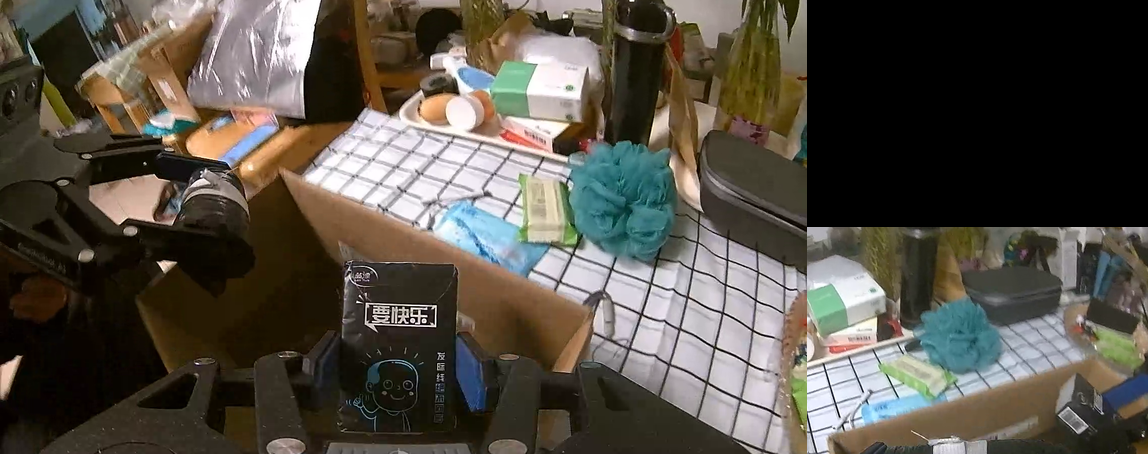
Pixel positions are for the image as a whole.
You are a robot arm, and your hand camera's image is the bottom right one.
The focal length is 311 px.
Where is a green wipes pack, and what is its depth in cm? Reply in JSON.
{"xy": [917, 374], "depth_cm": 46.0}
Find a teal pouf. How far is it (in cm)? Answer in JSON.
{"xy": [960, 337], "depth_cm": 46.5}
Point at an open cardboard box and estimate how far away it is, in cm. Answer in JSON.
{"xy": [954, 419], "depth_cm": 24.4}
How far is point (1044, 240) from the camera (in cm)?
70.2
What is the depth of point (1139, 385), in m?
0.227
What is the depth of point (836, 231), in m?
0.819
